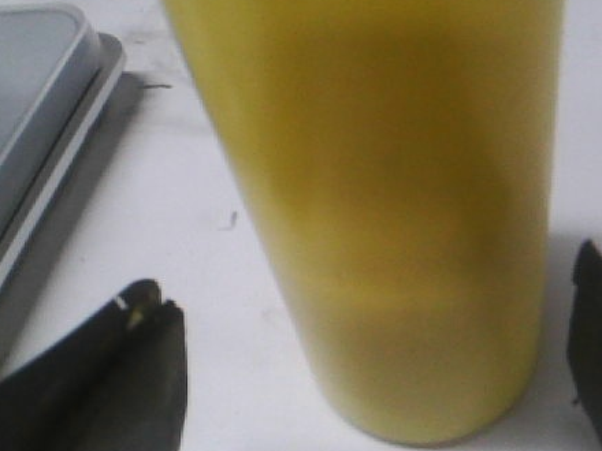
Query: teleop check: sideways distance from claw to the scale at [21, 78]?
Result: Left by 12.0 centimetres
Query: Would a 30 centimetres advance of the TCP along its approach vector fall short of the scale at [21, 78]?
Result: Nope
